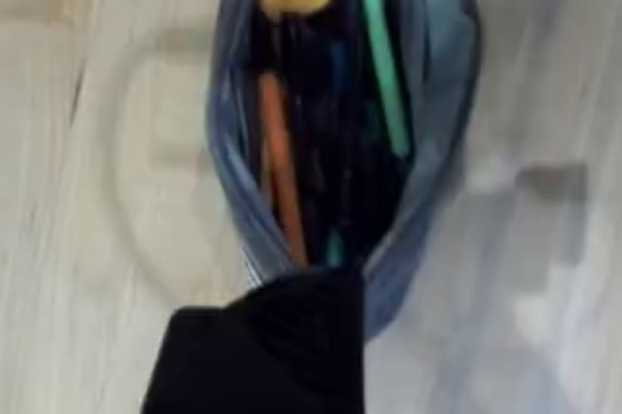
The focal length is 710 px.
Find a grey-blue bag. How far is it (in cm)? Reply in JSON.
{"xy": [429, 47], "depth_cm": 33.7}
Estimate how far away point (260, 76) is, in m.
0.350
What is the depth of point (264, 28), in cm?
35.3
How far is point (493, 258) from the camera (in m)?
0.406
